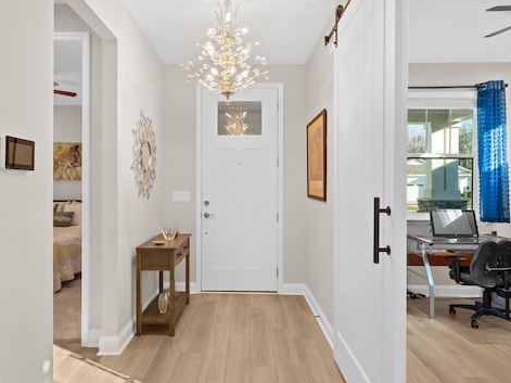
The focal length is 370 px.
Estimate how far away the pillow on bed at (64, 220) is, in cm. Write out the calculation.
Opposite edges: (53, 218), (72, 218)
Actual size ≈ 29.9 cm
Size in the image = 72 - 53 = 19 px
Distance = focal length × actual size / size in the image = 370 × 29.9 / 19 = 582.3 cm
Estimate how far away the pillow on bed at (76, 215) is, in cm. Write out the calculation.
Opposite edges: (73, 201), (73, 225)
Actual size ≈ 38.7 cm
Size in the image = 225 - 201 = 24 px
Distance = focal length × actual size / size in the image = 370 × 38.7 / 24 = 596.6 cm
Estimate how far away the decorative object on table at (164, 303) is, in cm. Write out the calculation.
Opposite edges: (164, 290), (163, 314)
Actual size ≈ 21.5 cm
Size in the image = √((164 - 163)² + (314 - 290)²) = 24 px
Distance = focal length × actual size / size in the image = 370 × 21.5 / 24 = 331.5 cm
